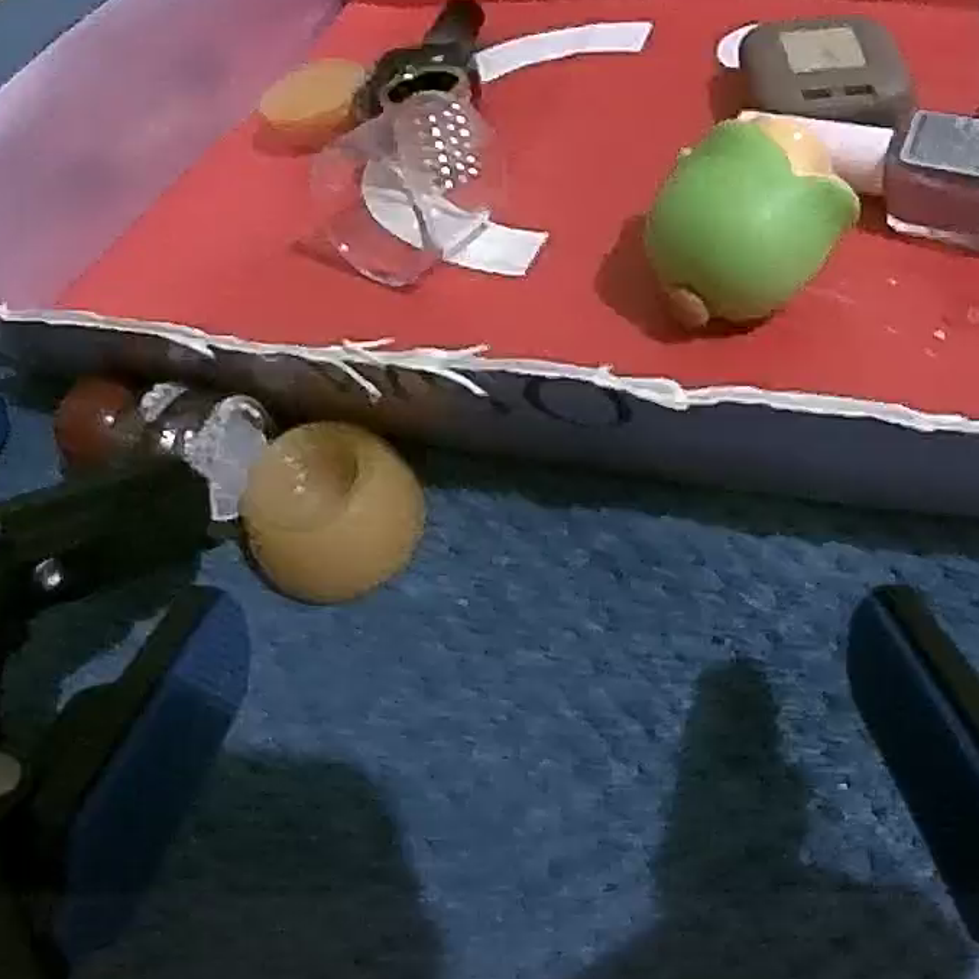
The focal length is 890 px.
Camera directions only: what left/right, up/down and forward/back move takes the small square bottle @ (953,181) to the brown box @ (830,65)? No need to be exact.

0.01 m to the left, 0.04 m up, 0.04 m forward.

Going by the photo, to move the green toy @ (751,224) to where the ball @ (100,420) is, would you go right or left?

Left.

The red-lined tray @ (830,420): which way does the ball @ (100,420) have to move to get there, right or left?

Right.

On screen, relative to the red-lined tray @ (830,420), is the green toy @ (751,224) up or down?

Up.

